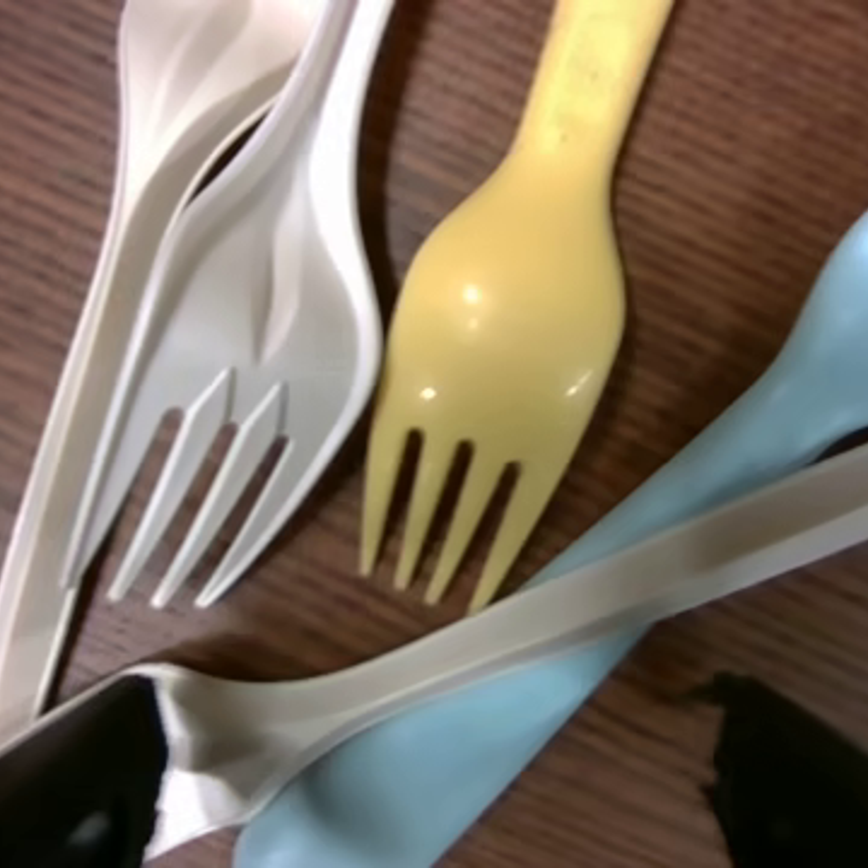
In the wrist-mounted camera's frame, is an up or a down shift needed to point at the yellow utensil near (509, 312)? Up
